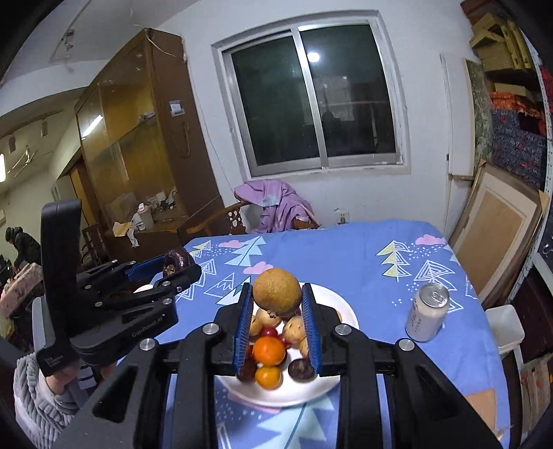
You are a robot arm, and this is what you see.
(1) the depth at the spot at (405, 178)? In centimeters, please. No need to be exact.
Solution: 118
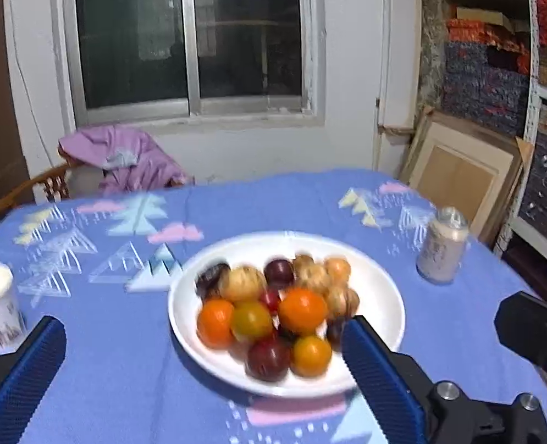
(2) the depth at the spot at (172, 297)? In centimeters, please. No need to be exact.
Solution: 34
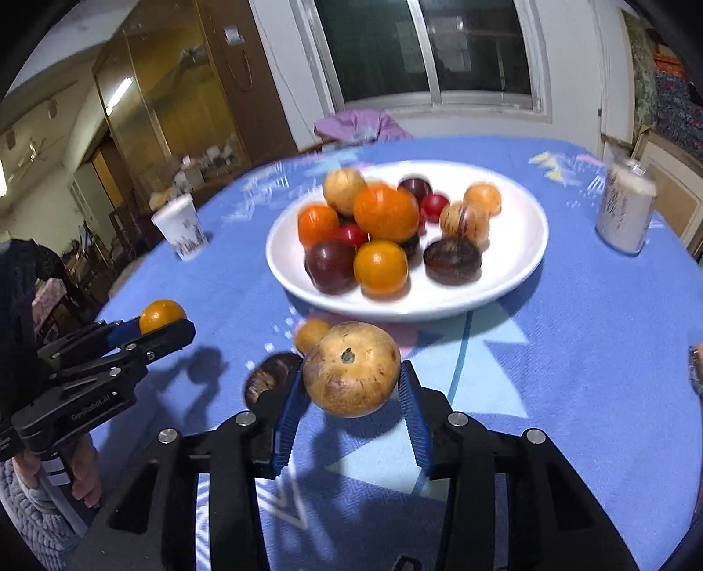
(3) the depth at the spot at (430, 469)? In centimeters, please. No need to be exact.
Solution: 6
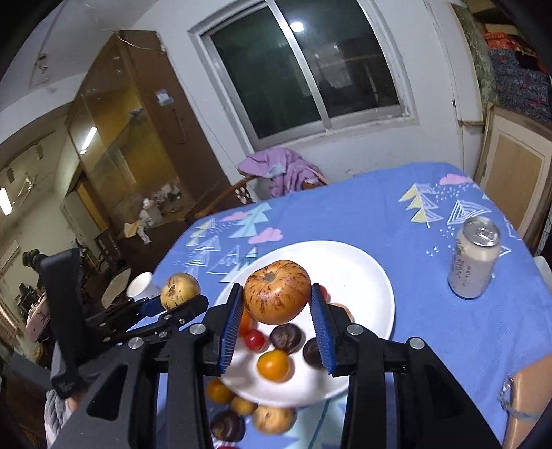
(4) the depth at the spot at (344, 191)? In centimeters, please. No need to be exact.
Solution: 50
